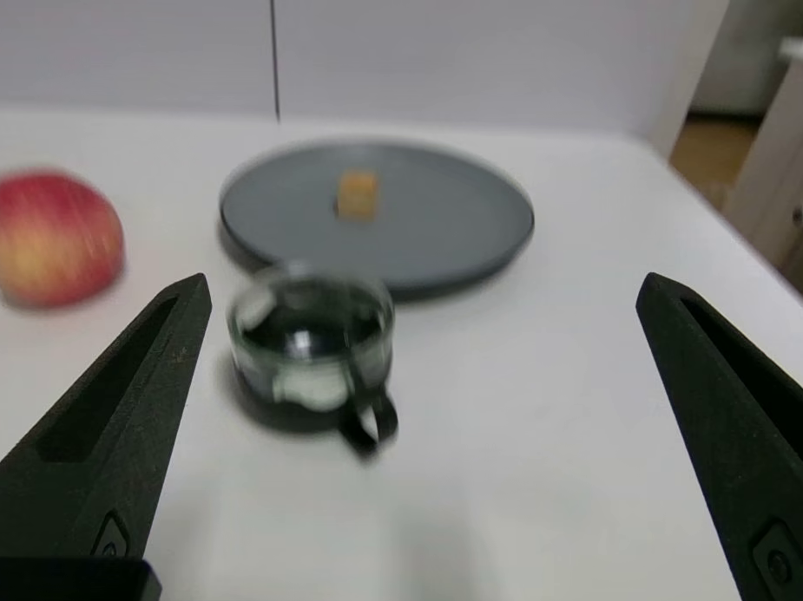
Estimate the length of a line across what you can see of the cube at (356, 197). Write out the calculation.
Physical span ~ 3.7 cm
Edge pixels: (354, 220), (359, 170)
Span in the image = sqrt((359 - 354)**2 + (220 - 170)**2) = 50 px
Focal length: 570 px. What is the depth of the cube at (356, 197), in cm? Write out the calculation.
Distance = focal length * physical span / span in the image = 570 * 3.7 / 50 = 42.2 cm
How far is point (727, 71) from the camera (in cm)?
254.3
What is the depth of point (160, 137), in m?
0.560
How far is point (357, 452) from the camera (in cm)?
25.9
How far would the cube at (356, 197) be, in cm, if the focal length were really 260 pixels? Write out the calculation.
Distance = focal length * physical span / span in the image = 260 * 3.7 / 50 = 19.2 cm
